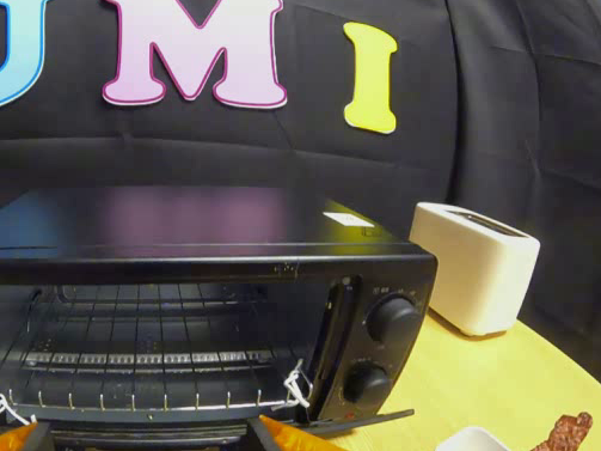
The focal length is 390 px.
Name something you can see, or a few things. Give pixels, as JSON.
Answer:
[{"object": "open toaster oven", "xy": [182, 327]}]

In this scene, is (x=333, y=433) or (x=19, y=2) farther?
(x=19, y=2)

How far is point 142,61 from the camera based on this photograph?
611 mm

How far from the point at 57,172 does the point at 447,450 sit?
2.330 feet

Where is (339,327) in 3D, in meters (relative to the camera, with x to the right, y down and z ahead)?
(0.029, 0.074, 0.254)

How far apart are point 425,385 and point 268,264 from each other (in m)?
0.312

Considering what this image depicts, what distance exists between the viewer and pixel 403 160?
0.952 metres

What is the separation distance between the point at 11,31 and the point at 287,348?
0.717 m

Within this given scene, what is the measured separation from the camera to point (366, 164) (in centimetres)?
89.5

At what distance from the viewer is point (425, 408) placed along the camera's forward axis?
0.359 metres

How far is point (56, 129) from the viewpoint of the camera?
56.4cm

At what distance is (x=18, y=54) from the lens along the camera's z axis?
0.493m

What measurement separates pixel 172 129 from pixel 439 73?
76.8 centimetres

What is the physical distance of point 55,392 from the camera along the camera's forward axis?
24.2cm

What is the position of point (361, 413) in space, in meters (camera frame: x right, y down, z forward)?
(0.066, 0.173, 0.297)

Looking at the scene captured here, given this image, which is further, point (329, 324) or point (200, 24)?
point (200, 24)

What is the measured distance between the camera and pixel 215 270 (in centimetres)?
19.9

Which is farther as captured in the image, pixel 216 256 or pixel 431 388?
pixel 431 388
